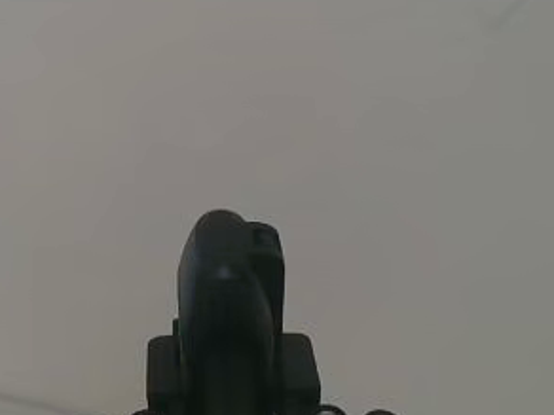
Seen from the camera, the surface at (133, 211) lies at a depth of 64.1 centimetres.
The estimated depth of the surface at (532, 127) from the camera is 50.8 centimetres.
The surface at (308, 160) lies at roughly 57.0 centimetres from the camera.
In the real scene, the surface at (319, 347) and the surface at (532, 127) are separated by 23.6 centimetres, point to point.
